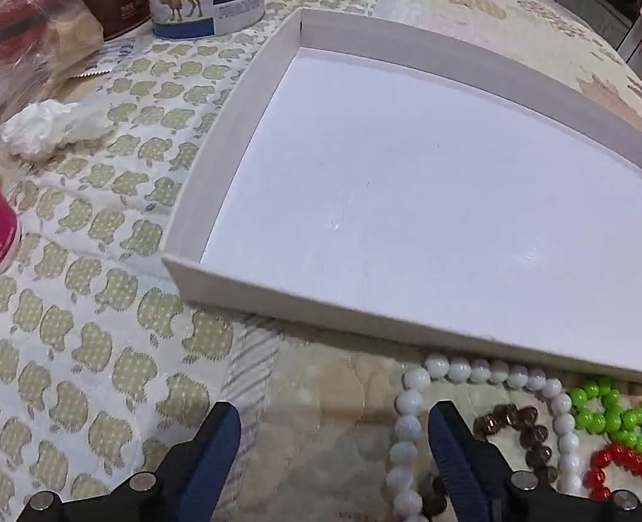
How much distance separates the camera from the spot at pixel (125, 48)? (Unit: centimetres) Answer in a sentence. From where the picture was taken, the spot at pixel (125, 48) is about 24 centimetres away.
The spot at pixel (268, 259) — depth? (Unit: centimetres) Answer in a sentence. The spot at pixel (268, 259) lies at roughly 15 centimetres from the camera.
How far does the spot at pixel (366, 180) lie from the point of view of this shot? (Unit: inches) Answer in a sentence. The spot at pixel (366, 180) is at a depth of 7 inches.
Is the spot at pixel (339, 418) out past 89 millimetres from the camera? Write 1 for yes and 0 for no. 1
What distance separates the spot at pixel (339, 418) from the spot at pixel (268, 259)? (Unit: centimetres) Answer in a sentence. In the real scene, the spot at pixel (339, 418) and the spot at pixel (268, 259) are separated by 7 centimetres, point to point.
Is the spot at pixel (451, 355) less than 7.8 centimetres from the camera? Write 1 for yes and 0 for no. 0
